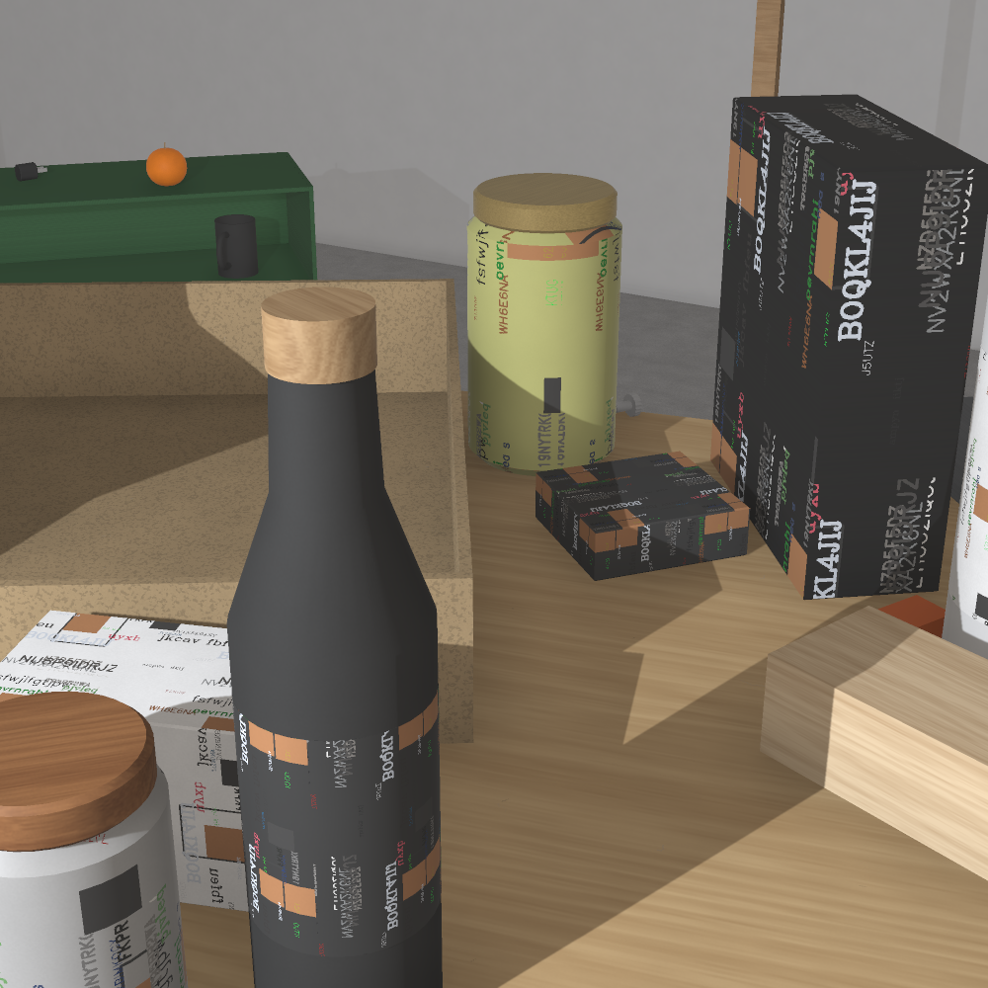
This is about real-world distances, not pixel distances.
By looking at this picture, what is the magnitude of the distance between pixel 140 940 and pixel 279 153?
2511mm

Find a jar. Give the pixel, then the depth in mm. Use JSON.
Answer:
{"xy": [542, 321], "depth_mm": 849}

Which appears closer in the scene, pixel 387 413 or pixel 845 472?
pixel 845 472

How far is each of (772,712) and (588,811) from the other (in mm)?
85

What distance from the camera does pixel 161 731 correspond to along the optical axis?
1.726 feet

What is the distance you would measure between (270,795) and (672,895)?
0.17 m

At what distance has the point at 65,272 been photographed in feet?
9.02

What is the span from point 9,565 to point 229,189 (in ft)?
6.25

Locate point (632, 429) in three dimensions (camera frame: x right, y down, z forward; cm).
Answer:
(8.3, -3.9, 95.7)

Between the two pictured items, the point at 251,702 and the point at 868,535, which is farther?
the point at 868,535

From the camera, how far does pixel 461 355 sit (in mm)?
3880

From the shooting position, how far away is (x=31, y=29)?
16.594 feet

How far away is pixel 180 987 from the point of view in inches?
19.20

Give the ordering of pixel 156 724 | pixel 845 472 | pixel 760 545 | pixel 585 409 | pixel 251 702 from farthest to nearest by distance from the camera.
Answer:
1. pixel 585 409
2. pixel 760 545
3. pixel 845 472
4. pixel 156 724
5. pixel 251 702

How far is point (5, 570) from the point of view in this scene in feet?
2.56

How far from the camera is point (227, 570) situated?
2.559 feet

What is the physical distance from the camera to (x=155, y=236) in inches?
112.29

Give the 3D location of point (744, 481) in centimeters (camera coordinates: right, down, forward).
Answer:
(13.3, -0.7, 84.6)
